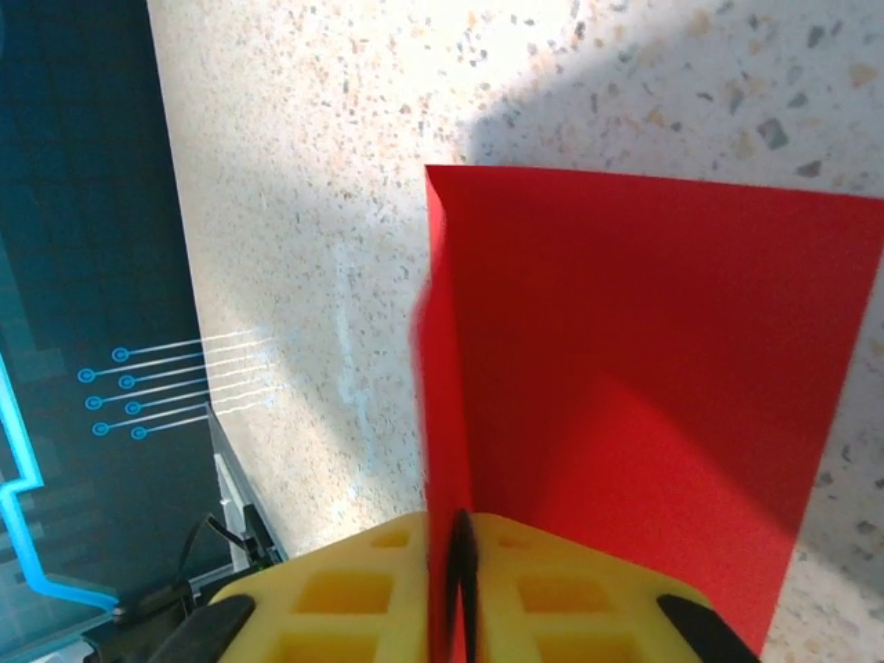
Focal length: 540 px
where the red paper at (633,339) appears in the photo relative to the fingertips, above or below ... Above
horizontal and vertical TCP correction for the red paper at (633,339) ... Right by 34 millimetres, then up by 27 millimetres
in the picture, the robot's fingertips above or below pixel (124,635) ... Above
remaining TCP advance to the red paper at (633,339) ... 23 millimetres
